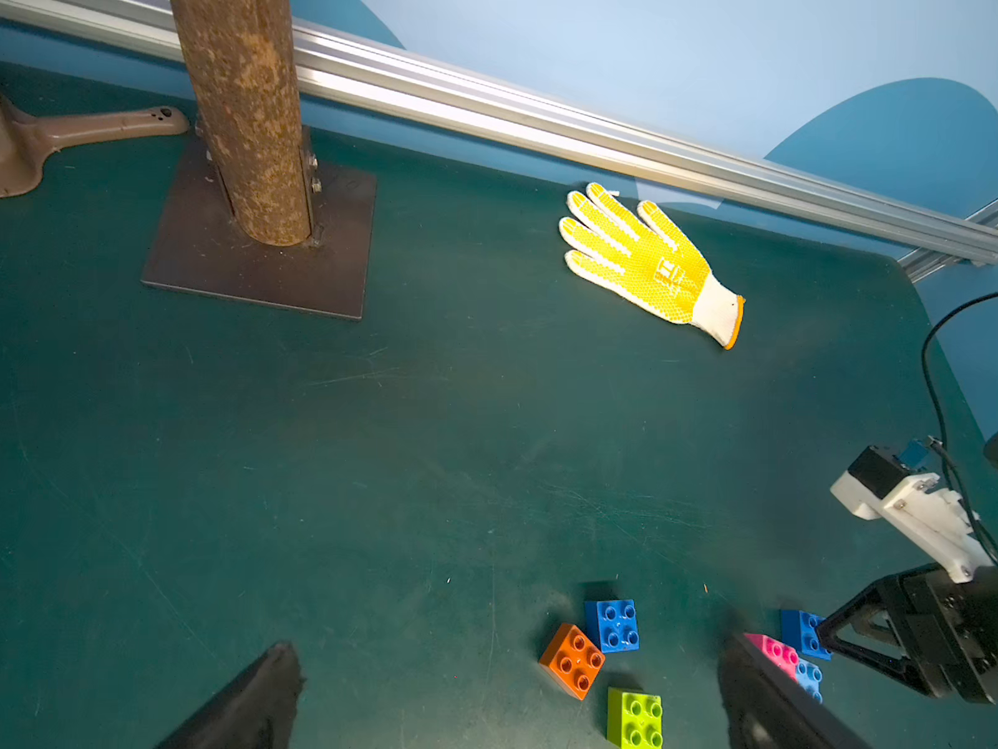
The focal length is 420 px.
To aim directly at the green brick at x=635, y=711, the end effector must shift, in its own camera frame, down.
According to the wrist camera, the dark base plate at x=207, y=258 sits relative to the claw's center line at 3.3 centimeters up.
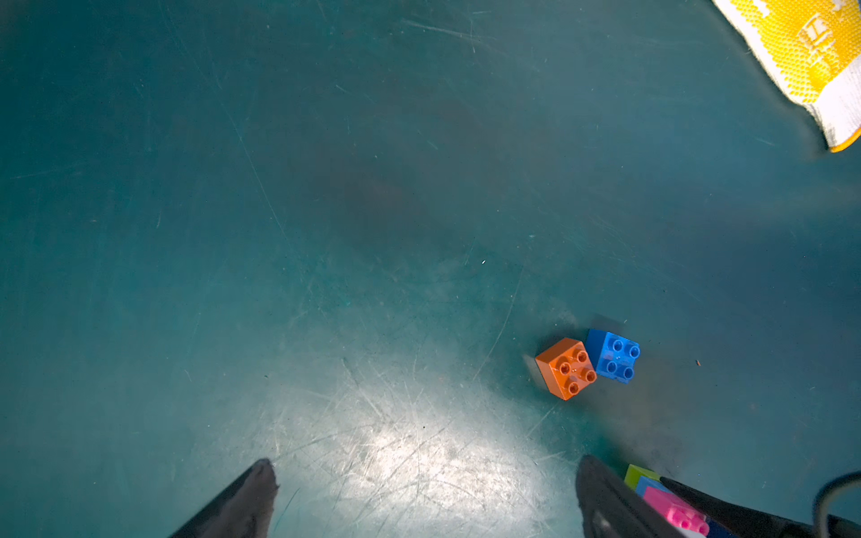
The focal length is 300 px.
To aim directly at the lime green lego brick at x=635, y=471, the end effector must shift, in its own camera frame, down.
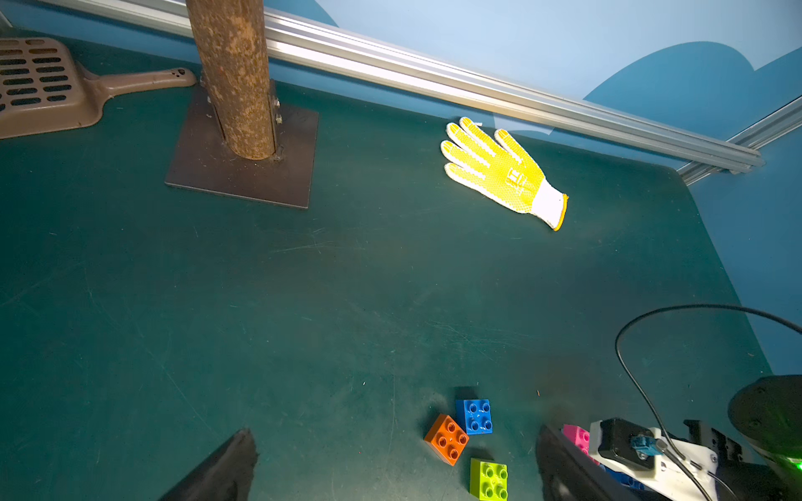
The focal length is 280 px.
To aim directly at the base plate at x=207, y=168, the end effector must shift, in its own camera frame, up.
